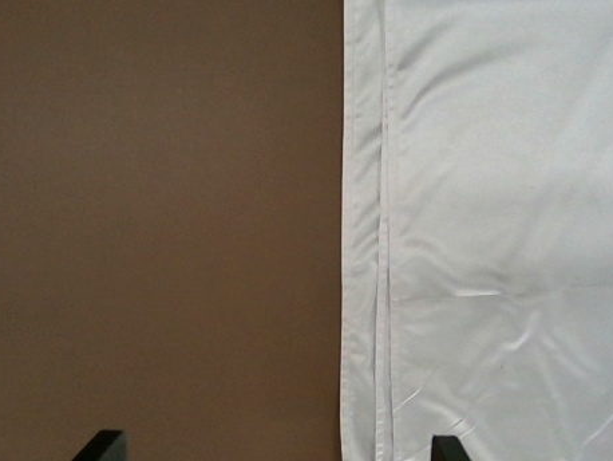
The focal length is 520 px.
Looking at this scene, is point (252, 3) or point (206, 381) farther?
point (206, 381)

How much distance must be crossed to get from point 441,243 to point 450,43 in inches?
8.46

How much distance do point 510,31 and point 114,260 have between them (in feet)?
1.653

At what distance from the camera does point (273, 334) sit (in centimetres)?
61.0

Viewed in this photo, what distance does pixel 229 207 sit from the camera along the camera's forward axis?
59.0 centimetres

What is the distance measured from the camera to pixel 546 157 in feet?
1.895

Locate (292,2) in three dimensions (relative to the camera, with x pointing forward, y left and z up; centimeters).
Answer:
(55.9, 1.5, 23.9)

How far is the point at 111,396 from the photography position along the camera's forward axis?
0.623 metres

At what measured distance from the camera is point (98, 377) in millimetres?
620

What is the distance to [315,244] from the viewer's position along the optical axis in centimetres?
59.4

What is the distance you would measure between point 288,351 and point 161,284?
0.169 m

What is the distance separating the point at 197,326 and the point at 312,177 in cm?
22.0

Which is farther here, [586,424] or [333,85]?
[586,424]

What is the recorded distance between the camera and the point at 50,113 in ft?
1.898

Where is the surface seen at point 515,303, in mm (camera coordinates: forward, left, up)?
(601, -246, -86)

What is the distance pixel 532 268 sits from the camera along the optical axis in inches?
23.42
